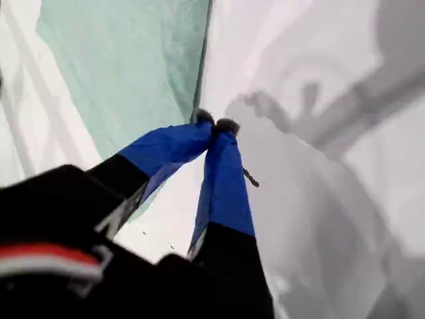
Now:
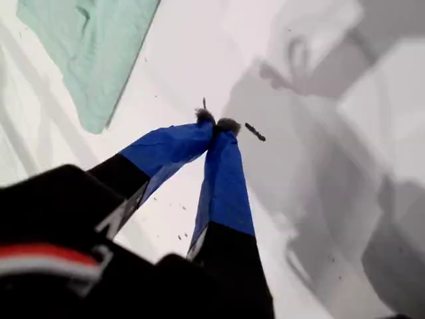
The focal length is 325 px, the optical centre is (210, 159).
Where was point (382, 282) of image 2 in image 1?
out of view
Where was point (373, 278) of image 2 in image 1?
out of view
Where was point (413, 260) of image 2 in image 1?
out of view
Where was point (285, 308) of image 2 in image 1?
out of view
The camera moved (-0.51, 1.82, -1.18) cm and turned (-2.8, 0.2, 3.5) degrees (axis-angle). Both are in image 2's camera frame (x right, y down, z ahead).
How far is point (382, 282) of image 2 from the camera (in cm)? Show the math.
Same point in image 1: out of view, so can't triangulate
Depth by eye ≈ 18.8 cm
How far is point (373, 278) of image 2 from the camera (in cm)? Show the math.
Same point in image 1: out of view, so can't triangulate
Depth by eye ≈ 19.2 cm
